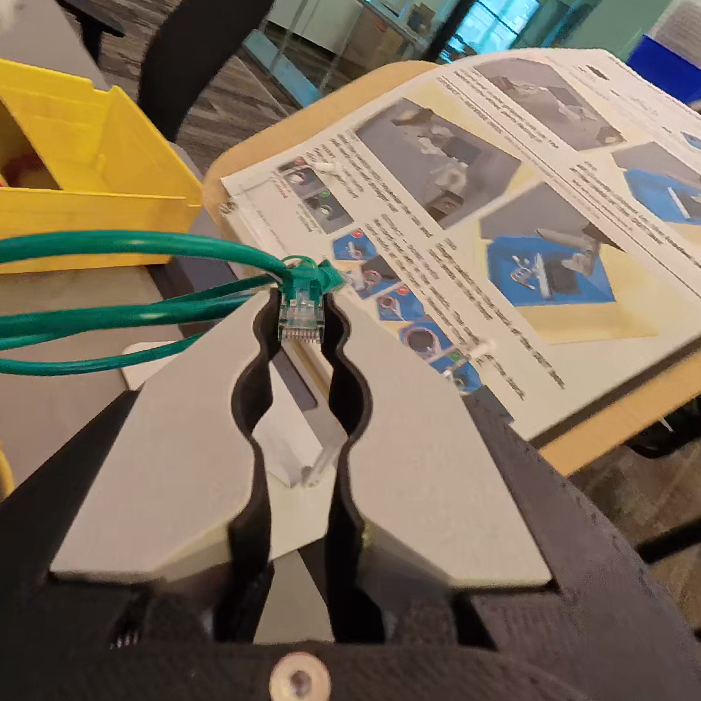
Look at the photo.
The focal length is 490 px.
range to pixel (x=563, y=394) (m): 0.302
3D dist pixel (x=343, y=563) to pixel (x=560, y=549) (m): 0.376
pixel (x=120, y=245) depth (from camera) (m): 0.115
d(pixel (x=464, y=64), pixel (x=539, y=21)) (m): 5.703
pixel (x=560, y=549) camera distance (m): 0.071
